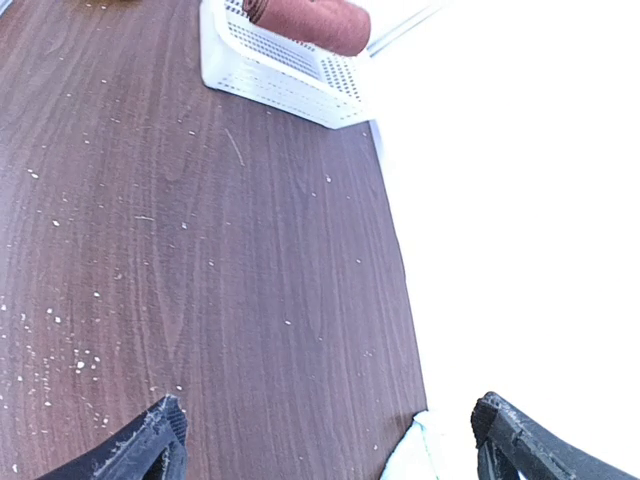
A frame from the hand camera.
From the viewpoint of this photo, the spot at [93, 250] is 9.8in away.
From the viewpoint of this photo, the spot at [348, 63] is 23.9in away.
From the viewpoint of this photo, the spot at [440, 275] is 22.4in away.
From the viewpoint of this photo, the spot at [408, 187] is 25.5in away.
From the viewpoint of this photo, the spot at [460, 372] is 19.9in away.
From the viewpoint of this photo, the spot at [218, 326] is 12.5in away.
